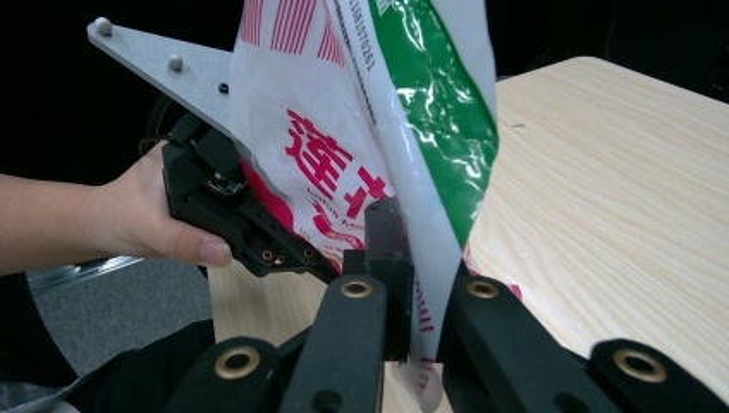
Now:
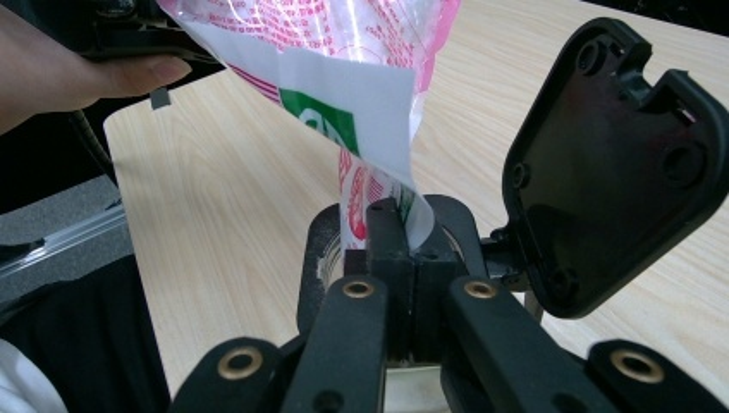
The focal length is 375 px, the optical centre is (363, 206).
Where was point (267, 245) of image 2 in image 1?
hidden
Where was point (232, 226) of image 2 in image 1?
hidden
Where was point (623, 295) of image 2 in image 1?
out of view
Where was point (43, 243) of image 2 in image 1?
[116, 253]
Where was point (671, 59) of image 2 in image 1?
out of view
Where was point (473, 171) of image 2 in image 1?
[593, 322]
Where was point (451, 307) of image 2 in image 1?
on the gripper
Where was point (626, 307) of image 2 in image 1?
out of view
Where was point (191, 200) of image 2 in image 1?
[275, 302]
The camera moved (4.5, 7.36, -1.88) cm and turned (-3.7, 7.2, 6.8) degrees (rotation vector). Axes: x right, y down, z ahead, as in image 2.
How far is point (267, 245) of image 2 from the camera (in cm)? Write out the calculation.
Same point in image 1: hidden, so can't triangulate
Depth by eye ≈ 27.1 cm
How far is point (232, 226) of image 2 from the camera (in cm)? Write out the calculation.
Same point in image 1: hidden, so can't triangulate
Depth by eye ≈ 28.8 cm
